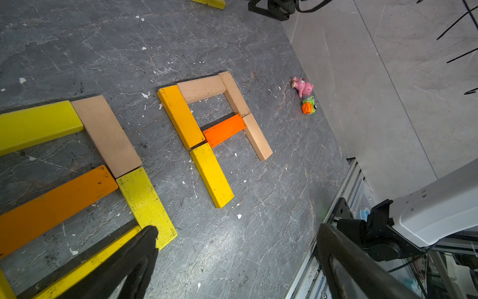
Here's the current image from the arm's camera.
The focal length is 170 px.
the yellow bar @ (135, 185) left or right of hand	left
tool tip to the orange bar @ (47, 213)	7 inches
